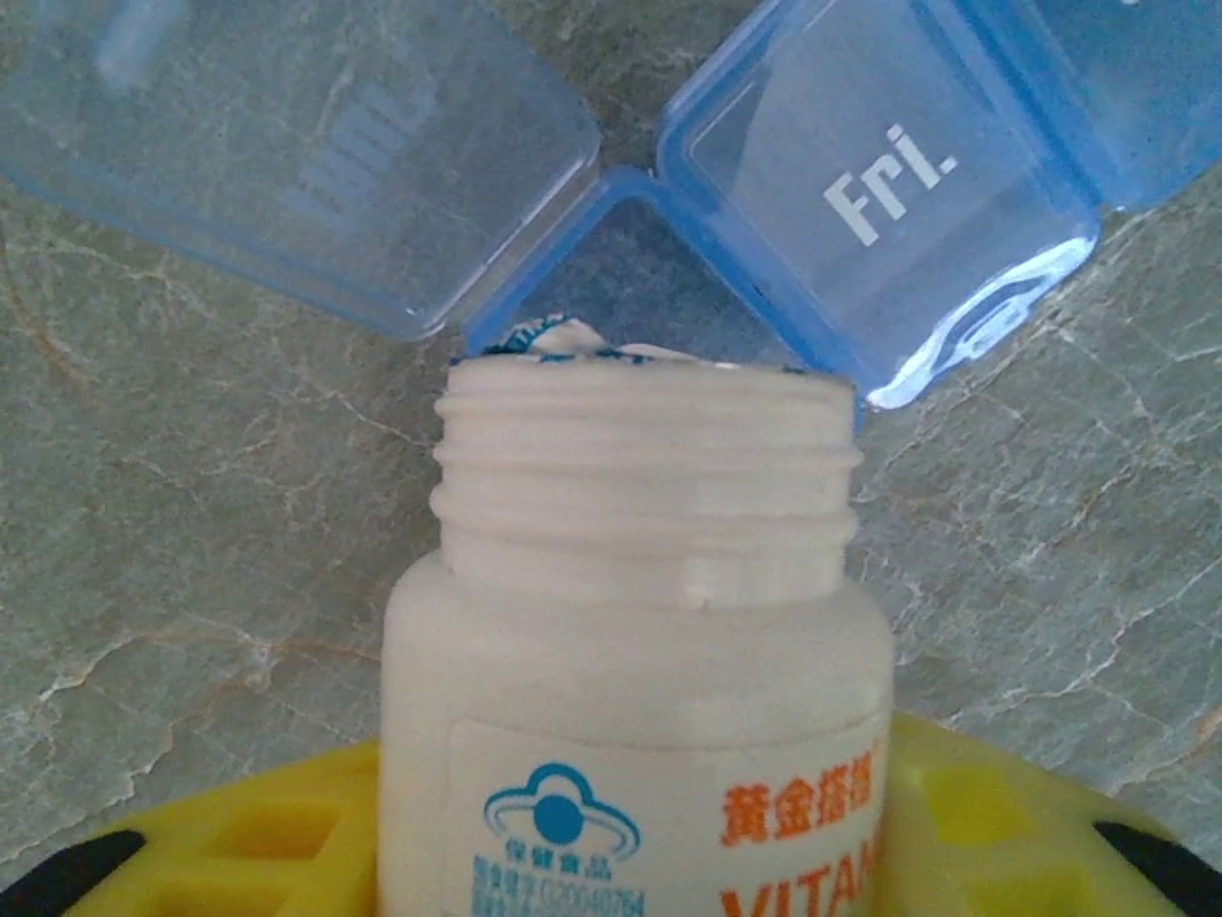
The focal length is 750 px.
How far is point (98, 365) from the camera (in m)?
0.100
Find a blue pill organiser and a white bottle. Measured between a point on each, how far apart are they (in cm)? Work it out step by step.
Blue pill organiser: pixel (884, 172), depth ≈ 6.9 cm
White bottle: pixel (638, 663), depth ≈ 5.2 cm
Gap in the image plane ≈ 4.7 cm
Depth gap = 6.9 − 5.2 = 1.7 cm
Total distance = √(gap in the image plane² + depth gap²) = √(4.7² + 1.7²) = 5.0 cm
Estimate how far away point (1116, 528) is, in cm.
11.6
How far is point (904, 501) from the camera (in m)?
0.113
